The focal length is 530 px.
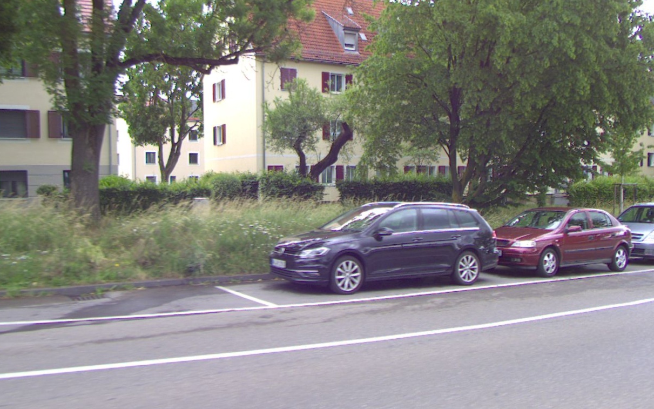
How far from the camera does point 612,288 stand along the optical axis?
32.0 feet

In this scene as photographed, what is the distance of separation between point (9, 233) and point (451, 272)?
341 inches

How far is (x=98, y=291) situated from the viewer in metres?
8.21

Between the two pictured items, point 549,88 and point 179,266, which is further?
point 549,88

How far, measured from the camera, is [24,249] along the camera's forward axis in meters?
9.62

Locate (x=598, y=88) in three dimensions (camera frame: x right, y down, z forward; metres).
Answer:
(8.53, -3.55, 17.74)

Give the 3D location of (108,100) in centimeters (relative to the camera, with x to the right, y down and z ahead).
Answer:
(-599, -272, 1401)

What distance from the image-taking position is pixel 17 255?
916 cm

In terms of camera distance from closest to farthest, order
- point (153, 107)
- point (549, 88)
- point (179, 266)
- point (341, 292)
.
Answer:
point (341, 292) → point (179, 266) → point (549, 88) → point (153, 107)

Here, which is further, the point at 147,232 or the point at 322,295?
the point at 147,232

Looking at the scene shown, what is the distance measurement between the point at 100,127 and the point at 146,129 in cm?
2982

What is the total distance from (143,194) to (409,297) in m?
14.4

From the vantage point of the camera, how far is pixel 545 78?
19.2m

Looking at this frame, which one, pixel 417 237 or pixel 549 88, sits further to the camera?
pixel 549 88

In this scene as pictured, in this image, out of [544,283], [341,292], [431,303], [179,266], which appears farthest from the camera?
[544,283]

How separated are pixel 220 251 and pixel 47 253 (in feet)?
10.9

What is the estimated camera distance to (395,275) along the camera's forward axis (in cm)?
1046

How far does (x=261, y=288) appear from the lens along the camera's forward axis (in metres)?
8.71

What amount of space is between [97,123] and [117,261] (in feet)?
22.5

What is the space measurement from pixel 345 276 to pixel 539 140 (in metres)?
14.4

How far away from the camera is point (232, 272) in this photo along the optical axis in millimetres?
9735

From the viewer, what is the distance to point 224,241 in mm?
10392

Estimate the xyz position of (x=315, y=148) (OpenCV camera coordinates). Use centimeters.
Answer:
(-80, -344, 3398)
